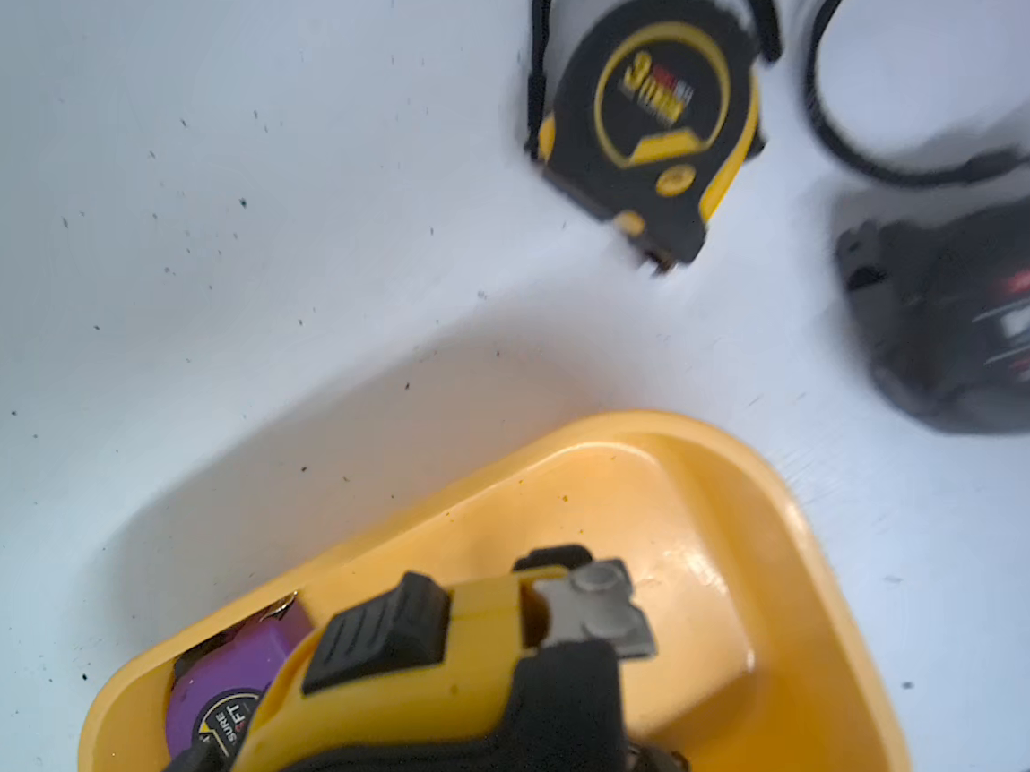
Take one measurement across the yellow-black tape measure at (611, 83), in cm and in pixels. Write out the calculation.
Physical span: about 7.2 cm
Edges: (529, 79), (756, 91)
Span in the image = sqrt((756 - 529)^2 + (91 - 79)^2) = 227 px
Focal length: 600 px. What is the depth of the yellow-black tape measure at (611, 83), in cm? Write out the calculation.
Depth = focal length * physical span / span in the image = 600 * 7.2 / 227 = 19.0 cm
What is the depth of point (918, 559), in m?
0.223
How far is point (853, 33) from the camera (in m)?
0.199
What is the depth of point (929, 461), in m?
0.217
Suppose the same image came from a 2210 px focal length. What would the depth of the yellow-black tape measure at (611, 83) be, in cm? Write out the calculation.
Depth = focal length * physical span / span in the image = 2210 * 7.2 / 227 = 70.1 cm
